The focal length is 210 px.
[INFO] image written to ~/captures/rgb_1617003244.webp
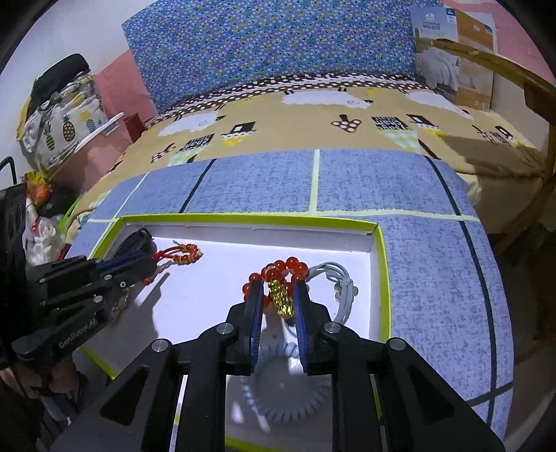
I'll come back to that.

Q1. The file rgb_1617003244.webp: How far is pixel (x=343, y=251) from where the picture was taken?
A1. 16.2 cm

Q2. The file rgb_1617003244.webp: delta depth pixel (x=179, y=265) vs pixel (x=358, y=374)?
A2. 13.4 cm

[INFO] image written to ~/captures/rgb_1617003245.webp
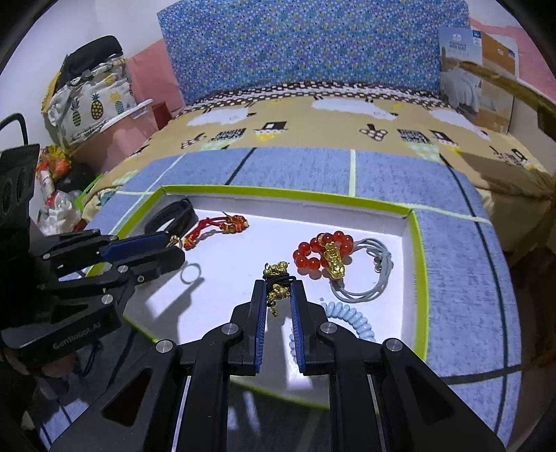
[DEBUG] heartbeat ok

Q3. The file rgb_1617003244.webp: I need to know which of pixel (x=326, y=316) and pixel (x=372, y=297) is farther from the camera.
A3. pixel (x=372, y=297)

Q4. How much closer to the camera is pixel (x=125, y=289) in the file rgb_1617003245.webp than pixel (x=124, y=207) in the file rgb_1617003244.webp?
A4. 19.5 cm

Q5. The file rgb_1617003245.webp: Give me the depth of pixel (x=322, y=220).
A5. 19.2 cm

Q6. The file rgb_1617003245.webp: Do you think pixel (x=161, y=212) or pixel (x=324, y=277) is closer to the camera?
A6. pixel (x=324, y=277)

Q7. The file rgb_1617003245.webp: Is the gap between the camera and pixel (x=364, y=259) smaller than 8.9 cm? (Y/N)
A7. N

